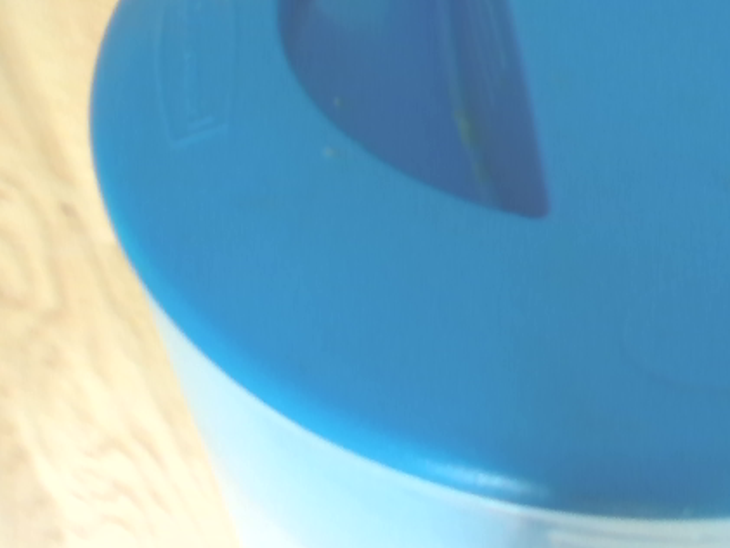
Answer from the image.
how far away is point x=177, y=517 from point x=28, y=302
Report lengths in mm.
91
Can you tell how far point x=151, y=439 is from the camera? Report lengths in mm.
369
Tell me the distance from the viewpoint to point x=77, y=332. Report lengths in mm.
358
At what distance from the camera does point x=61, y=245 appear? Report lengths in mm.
353
